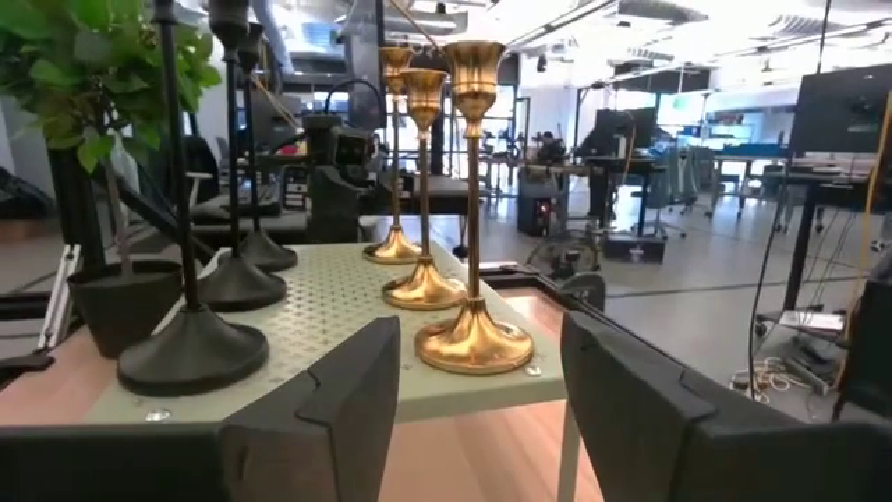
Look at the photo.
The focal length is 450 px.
The horizontal offset in the image from the tool tip to the black candle stick holder at pixel (240, 287) is 152 mm to the left.
For the fingertips to be even with the black candle stick holder at pixel (240, 287), the arm must advance 189 mm.
